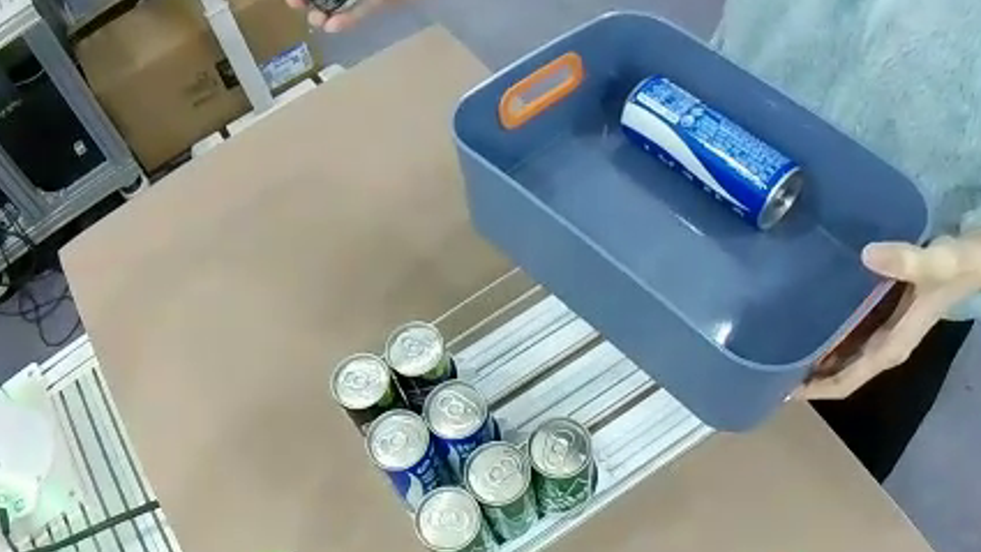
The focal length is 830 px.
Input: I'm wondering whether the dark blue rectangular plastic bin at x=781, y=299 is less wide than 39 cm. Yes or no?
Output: yes
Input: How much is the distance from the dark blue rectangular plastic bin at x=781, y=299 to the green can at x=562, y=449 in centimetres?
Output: 20.6 cm
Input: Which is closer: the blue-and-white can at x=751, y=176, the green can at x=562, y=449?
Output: the blue-and-white can
